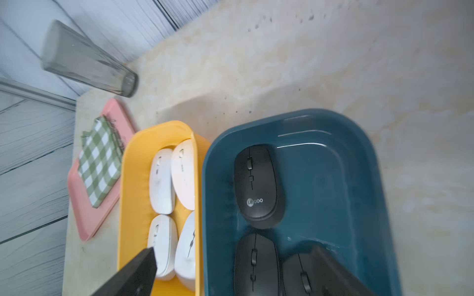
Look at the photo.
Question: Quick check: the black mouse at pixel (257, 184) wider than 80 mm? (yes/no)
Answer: no

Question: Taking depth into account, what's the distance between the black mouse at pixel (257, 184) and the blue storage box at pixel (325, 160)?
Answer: 80 mm

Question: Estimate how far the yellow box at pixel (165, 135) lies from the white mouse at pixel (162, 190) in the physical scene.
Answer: 84 mm

